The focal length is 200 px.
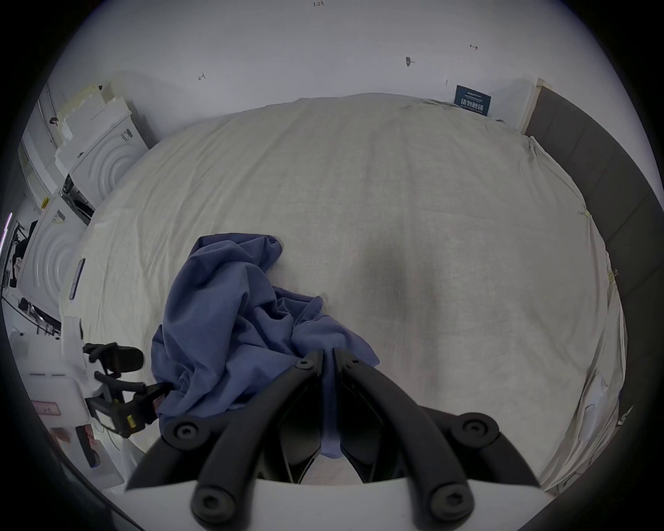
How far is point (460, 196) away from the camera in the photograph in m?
0.27

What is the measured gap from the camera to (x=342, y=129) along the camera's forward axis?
0.40m

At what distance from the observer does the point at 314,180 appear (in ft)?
1.00

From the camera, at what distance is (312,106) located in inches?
21.13

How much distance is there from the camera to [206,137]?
0.53 m

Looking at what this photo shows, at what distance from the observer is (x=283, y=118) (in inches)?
19.45

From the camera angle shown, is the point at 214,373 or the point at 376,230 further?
the point at 376,230

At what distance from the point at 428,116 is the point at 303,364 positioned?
69.0 centimetres

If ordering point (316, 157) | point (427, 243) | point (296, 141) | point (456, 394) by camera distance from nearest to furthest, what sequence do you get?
point (456, 394) < point (427, 243) < point (316, 157) < point (296, 141)

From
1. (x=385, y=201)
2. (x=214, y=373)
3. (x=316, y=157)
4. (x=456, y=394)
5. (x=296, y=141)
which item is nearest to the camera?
(x=214, y=373)

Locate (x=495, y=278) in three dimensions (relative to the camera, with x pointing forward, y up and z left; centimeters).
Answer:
(20.1, -1.6, -21.4)

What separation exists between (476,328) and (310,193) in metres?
0.30

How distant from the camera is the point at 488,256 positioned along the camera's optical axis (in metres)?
0.21

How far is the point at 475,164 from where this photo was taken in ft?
1.02

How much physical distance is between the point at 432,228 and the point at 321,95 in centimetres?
84.2

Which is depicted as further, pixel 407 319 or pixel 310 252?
pixel 310 252

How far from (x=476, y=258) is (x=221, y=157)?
0.58 metres

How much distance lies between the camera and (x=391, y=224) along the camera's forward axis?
25.2 cm

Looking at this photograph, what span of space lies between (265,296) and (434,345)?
179mm

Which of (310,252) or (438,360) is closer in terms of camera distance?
(438,360)

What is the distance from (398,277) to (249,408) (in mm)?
199

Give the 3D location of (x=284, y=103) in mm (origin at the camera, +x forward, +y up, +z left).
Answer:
(629, 686, 201)

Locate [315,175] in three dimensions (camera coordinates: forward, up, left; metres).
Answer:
(0.313, 0.154, 0.029)
